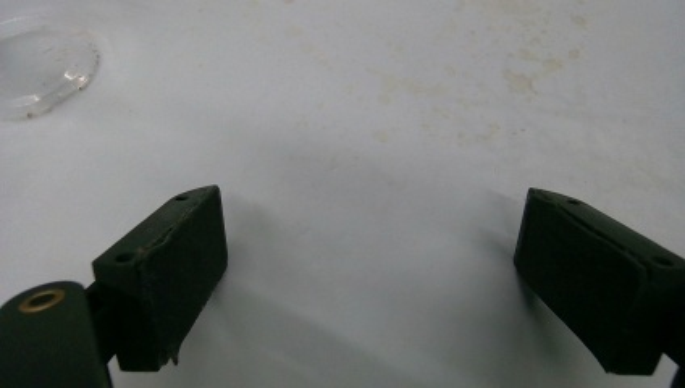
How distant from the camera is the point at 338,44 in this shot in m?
0.139

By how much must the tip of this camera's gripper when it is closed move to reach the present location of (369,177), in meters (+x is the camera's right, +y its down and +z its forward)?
(0.000, -0.014, 0.001)

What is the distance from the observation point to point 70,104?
12.4 centimetres

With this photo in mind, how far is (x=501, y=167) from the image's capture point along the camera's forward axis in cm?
11.5

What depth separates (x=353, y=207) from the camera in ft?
0.355

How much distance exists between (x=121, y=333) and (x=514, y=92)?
0.455ft

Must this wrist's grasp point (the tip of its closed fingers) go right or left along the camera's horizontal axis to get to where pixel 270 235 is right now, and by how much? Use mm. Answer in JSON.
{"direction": "left", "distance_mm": 30}

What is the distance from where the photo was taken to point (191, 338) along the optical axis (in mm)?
91

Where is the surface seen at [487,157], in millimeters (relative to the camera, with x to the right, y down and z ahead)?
(49, -13, 117)

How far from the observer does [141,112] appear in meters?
0.123

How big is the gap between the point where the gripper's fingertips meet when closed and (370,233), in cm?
0.8

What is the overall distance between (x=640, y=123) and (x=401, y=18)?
9.8 cm

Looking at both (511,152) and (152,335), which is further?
(511,152)

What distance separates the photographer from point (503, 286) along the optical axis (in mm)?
98

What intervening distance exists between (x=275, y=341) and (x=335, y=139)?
6.5 cm

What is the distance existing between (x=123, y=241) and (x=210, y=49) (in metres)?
0.098

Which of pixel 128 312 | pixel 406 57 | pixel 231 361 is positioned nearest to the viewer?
pixel 128 312

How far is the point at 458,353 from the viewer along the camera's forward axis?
0.298ft

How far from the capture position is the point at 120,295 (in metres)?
0.060

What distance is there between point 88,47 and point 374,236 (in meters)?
0.133

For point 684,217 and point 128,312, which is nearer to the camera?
point 128,312

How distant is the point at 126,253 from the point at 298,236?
0.049 metres

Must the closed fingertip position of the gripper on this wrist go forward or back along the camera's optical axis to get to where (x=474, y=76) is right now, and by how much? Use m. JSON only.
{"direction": "forward", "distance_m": 0.021}

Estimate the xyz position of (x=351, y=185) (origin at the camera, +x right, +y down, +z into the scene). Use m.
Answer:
(0.003, -0.003, 0.112)

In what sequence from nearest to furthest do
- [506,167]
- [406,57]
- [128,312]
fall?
1. [128,312]
2. [506,167]
3. [406,57]

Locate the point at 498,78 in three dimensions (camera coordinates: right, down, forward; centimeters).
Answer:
(6.0, -4.4, 13.3)

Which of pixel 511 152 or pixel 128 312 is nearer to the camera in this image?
pixel 128 312
